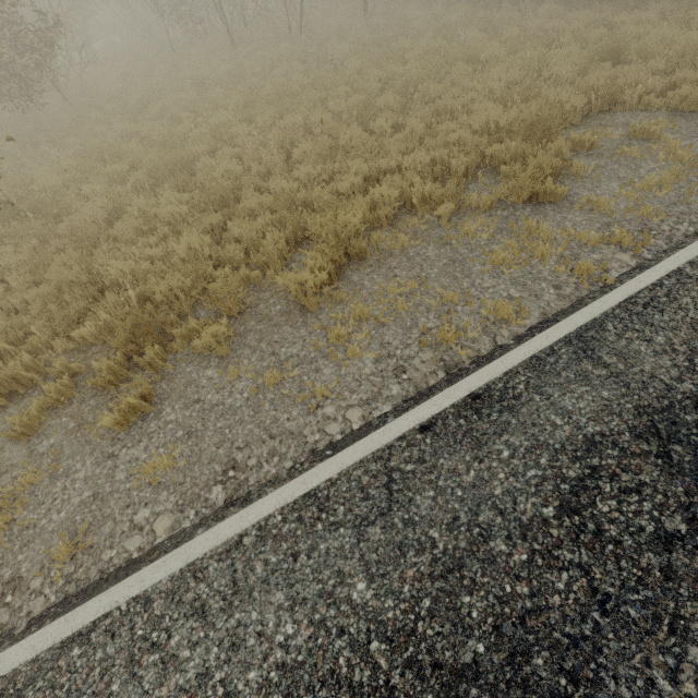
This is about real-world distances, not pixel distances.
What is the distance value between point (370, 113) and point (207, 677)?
10.1 m

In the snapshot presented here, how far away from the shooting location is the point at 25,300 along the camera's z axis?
231 inches

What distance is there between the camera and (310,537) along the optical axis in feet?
9.00

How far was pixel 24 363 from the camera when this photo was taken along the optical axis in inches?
176

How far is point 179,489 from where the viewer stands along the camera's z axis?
11.0 feet

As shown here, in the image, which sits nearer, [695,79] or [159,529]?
[159,529]

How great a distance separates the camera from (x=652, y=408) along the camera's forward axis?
2.96 metres

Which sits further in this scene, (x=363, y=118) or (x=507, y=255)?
(x=363, y=118)

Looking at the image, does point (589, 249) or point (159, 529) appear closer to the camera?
point (159, 529)

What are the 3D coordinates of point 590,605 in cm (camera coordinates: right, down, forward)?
(152, 162, 220)

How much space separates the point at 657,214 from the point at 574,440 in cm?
414

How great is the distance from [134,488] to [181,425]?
0.71 meters

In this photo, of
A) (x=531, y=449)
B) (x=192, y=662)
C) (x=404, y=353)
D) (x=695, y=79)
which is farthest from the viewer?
(x=695, y=79)

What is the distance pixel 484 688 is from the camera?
2035 millimetres

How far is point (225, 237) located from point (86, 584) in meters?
4.99

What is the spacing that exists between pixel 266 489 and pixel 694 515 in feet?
10.5

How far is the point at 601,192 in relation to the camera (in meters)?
5.43

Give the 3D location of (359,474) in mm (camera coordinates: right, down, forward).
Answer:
(89, 1088, 3014)

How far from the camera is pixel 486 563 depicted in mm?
2434

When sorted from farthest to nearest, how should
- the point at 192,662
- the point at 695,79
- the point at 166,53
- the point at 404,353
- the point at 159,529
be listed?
the point at 166,53, the point at 695,79, the point at 404,353, the point at 159,529, the point at 192,662

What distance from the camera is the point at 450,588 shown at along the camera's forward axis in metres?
2.38

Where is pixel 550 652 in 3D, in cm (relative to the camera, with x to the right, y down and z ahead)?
(120, 182, 209)

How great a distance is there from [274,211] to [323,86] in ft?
22.0
